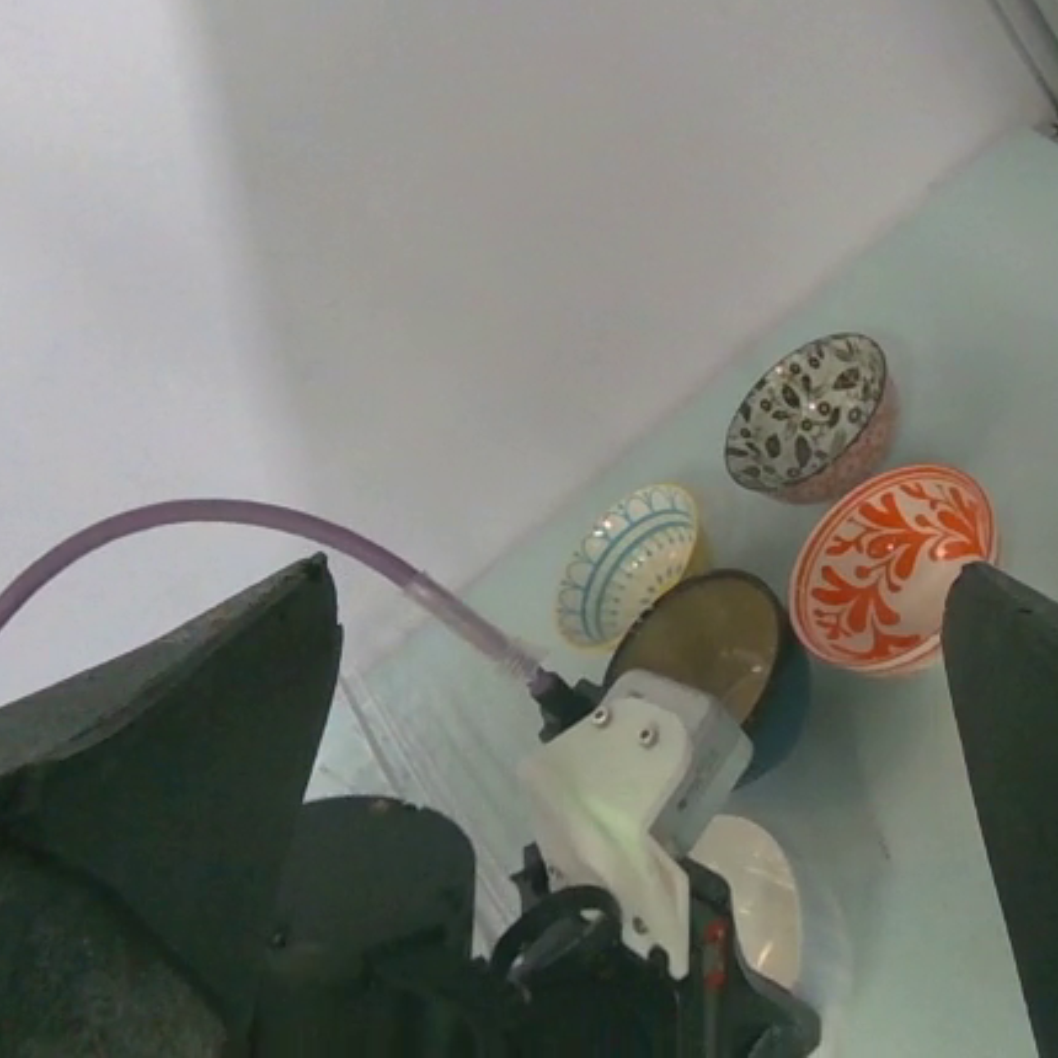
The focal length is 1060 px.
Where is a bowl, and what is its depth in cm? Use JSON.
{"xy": [818, 417], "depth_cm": 66.1}
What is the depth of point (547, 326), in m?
0.796
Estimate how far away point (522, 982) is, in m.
0.276
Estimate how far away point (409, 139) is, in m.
0.706
